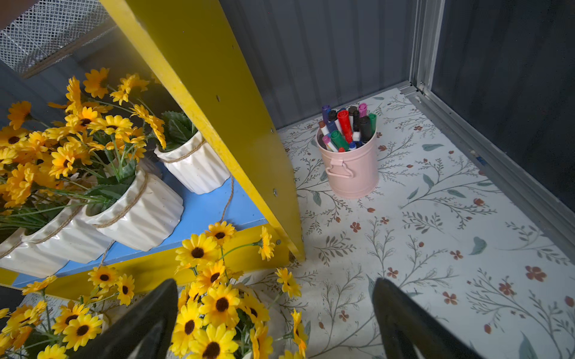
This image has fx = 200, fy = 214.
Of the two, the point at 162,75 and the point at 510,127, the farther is the point at 510,127.
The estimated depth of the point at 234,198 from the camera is 286 mm.
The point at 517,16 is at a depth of 290 mm.
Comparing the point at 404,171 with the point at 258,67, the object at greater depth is the point at 258,67.
